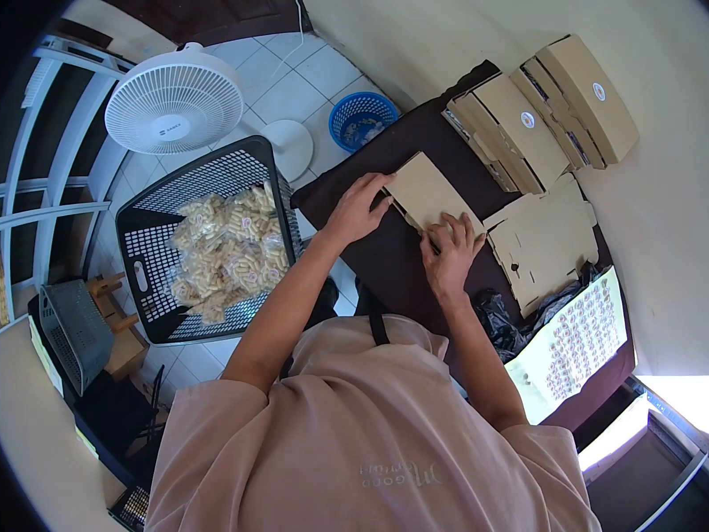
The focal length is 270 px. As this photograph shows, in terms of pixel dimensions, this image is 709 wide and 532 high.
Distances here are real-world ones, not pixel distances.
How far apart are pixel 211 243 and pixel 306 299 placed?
0.51m

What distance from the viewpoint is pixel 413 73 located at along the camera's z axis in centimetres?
74.6

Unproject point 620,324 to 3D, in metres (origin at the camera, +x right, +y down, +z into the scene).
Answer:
(0.778, 0.164, 0.502)

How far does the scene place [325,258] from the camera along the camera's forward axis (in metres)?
0.41

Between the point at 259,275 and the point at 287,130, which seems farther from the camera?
the point at 287,130

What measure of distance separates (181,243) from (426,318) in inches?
30.72

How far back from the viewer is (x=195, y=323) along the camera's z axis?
0.69m

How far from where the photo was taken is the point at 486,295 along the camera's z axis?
0.53 meters

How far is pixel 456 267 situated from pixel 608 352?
67.1 centimetres

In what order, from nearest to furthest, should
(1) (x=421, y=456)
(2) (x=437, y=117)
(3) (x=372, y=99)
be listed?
(1) (x=421, y=456)
(2) (x=437, y=117)
(3) (x=372, y=99)

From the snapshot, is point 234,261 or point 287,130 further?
point 287,130

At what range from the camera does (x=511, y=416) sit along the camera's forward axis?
31.5 centimetres

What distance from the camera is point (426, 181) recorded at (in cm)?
46.9

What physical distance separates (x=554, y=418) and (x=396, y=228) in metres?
0.96

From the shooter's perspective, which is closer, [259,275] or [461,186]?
[461,186]

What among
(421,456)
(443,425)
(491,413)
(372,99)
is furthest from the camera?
(372,99)

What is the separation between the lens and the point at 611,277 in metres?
0.46

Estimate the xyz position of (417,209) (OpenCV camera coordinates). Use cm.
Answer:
(11.1, -10.3, 47.6)

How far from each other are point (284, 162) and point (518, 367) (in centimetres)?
126.1

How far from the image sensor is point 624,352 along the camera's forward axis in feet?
1.82

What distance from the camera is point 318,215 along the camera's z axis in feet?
1.62

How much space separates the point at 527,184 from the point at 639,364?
0.96m

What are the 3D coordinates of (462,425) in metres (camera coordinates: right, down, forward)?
(0.102, 0.155, 0.217)
